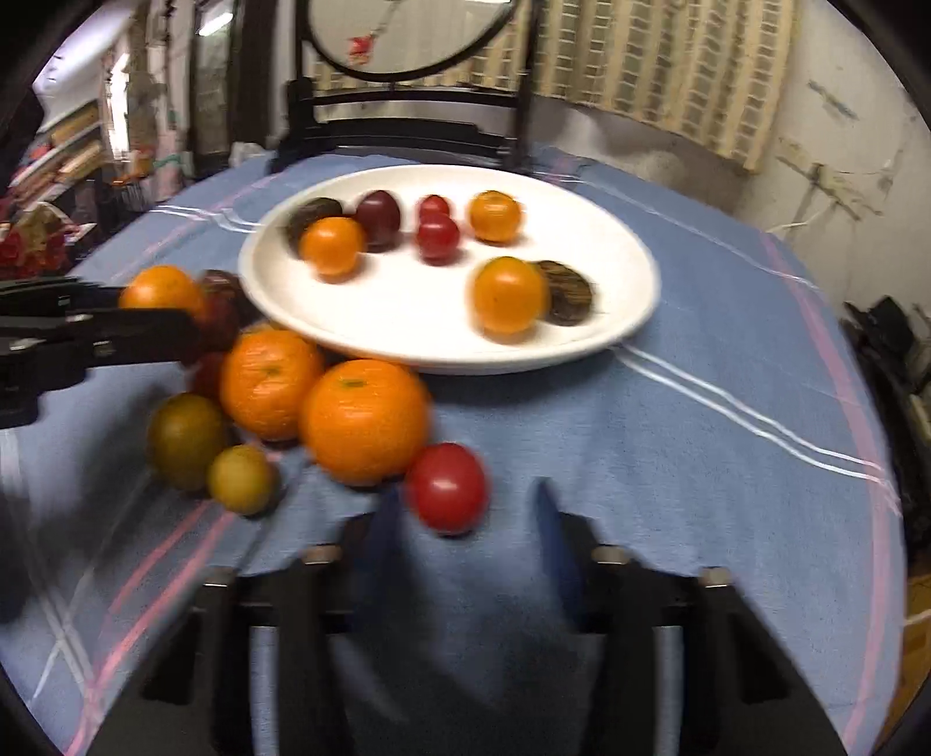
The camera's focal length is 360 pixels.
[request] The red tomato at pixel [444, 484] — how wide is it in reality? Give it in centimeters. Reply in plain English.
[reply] Just about 2.7 centimeters.
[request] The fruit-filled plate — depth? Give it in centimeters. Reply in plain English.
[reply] About 19.4 centimeters.
